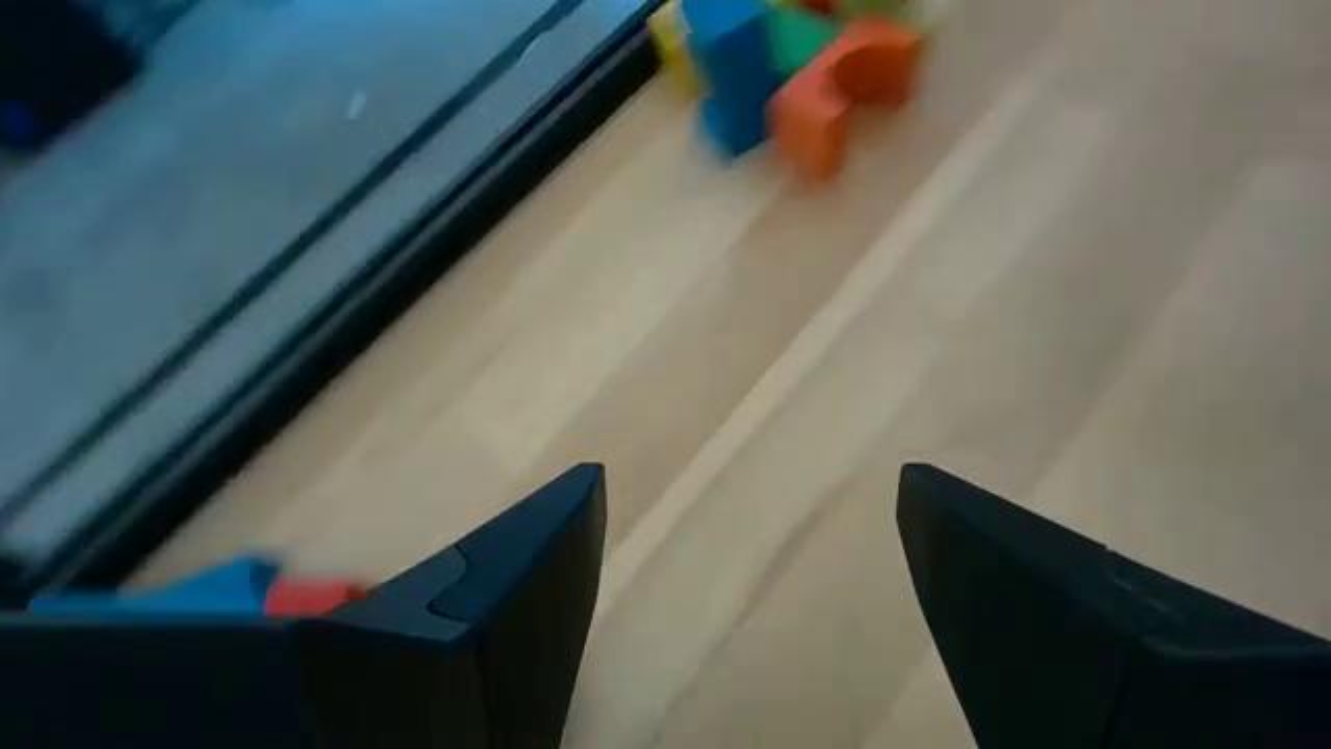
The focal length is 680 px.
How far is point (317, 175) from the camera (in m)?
1.684
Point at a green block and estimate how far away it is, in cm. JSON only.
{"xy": [793, 38], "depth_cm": 28.1}
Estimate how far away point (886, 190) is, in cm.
27.2
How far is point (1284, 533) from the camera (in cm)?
19.0
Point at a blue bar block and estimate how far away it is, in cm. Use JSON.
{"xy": [714, 44], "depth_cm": 25.0}
